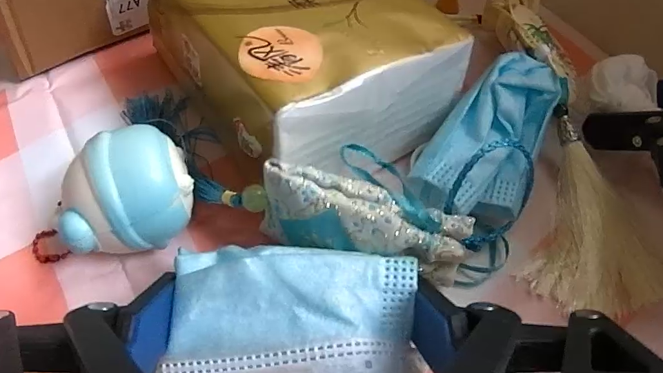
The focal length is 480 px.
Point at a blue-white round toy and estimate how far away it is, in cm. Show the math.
Position in the image: (128, 197)
Opposite edges: (125, 126), (125, 253)
Apparent span = 253 - 126 = 127 px
Actual span ≈ 4.4 cm
Distance = focal length · actual span / apparent span = 480 · 4.4 / 127 = 16.6 cm
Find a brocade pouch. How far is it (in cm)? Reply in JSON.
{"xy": [351, 212], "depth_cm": 14.5}
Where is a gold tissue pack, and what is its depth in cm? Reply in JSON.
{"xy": [299, 37], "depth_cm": 16.8}
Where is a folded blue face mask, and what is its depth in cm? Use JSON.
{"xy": [292, 315], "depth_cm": 12.5}
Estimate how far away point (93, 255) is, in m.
0.176
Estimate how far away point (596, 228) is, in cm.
18.1
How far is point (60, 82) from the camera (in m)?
0.241
